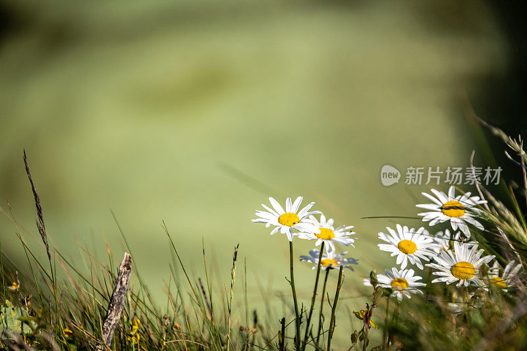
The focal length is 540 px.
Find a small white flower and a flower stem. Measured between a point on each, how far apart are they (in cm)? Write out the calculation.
Small white flower: pixel (286, 216), depth ≈ 40.0 cm
Flower stem: pixel (294, 299), depth ≈ 37.4 cm
Gap across the image ≈ 5.5 cm
Depth gap = 40.0 - 37.4 = 2.6 cm
Total distance = √(gap across the image² + depth gap²) = √(5.5² + 2.6²) = 6.1 cm
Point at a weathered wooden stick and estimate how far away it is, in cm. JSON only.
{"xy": [117, 299], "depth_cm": 35.6}
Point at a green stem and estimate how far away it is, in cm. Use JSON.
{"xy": [322, 306], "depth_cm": 39.1}
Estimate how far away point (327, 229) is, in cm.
40.2
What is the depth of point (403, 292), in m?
0.40
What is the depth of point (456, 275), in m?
0.39
